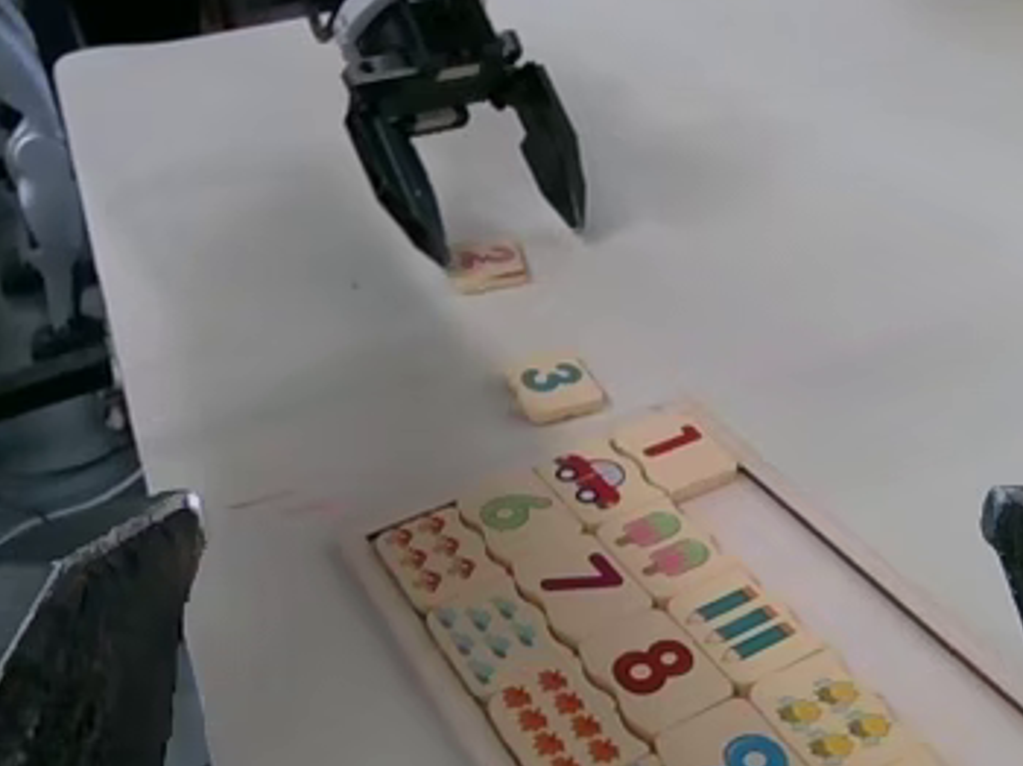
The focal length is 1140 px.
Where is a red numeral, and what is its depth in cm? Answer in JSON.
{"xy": [650, 668], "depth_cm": 29.0}
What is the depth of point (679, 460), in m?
0.355
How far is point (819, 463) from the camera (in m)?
0.353
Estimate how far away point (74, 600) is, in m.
0.076
